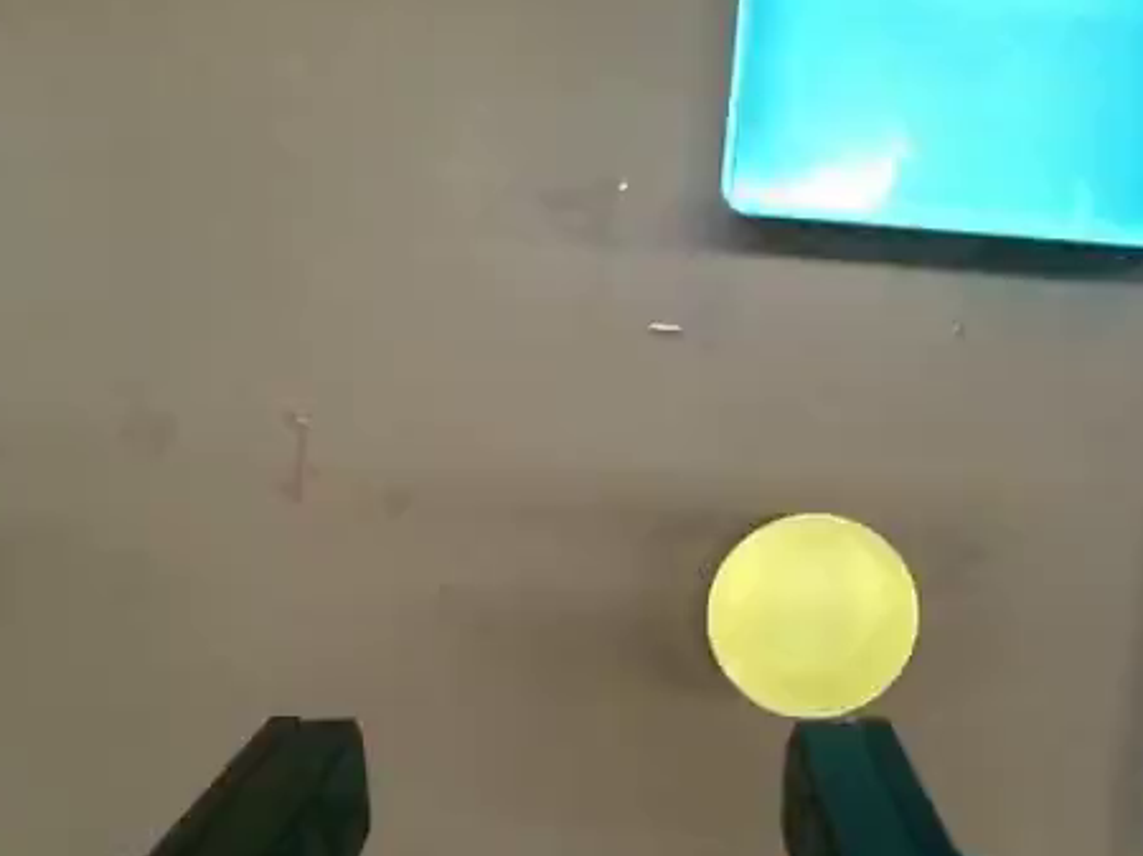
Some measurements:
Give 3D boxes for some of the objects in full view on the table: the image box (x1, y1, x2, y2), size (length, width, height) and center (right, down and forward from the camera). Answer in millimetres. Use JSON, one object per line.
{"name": "yellow round lid", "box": [709, 513, 919, 719], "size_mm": [119, 115, 35], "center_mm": [141, 108, 574]}

